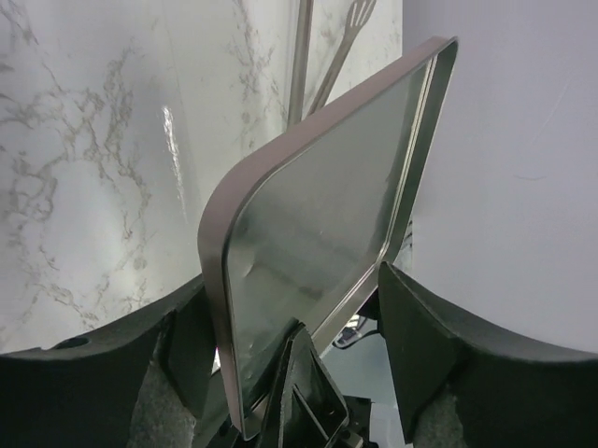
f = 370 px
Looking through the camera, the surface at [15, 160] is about 10 in away.
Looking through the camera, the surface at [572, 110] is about 25 in away.
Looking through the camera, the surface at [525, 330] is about 32 in away.
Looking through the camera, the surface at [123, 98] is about 12 in away.
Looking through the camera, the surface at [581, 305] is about 28 in away.
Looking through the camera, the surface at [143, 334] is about 3 in away.
